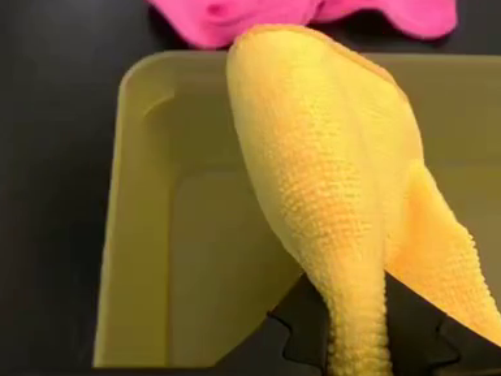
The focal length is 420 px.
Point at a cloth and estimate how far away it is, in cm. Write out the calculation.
Position in the image: (214, 3)
Opposite edges: (158, 9), (454, 9)
Span in pixels = 454 - 158 = 296 px
True span: about 20.1 cm
Distance from the camera = focal length * true span / span in pixels = 420 * 20.1 / 296 = 28.5 cm
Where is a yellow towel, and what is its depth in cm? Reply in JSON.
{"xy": [361, 219], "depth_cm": 9.0}
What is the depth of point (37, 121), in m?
0.221
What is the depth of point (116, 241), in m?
0.126
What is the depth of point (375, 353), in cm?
7.5
